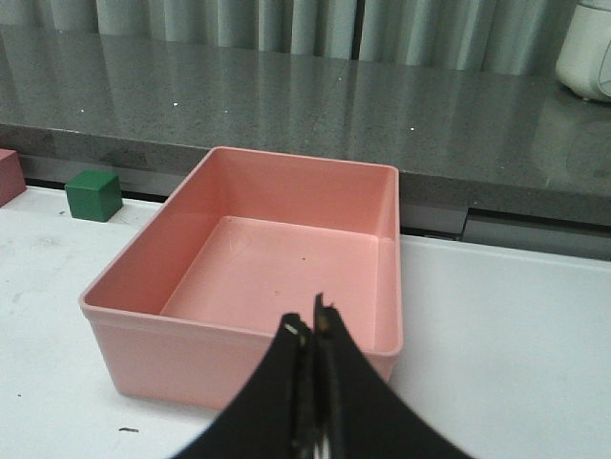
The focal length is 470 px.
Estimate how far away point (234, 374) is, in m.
0.358
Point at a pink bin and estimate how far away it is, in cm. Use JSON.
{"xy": [262, 229], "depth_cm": 62.4}
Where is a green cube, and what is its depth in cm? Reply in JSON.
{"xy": [94, 191], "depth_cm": 60.4}
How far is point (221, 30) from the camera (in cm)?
116.6
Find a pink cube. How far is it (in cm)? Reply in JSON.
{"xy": [15, 184], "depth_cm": 66.6}
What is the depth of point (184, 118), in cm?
71.8
